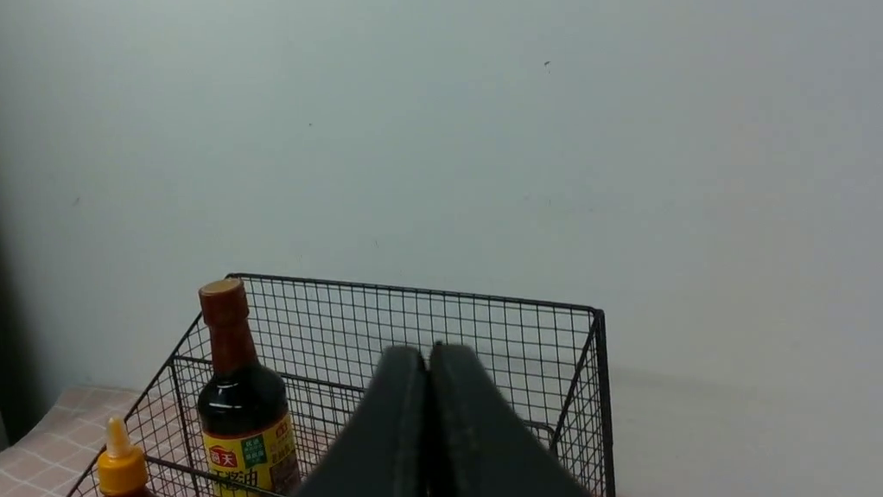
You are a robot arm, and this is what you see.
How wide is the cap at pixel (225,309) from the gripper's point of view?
3.2cm
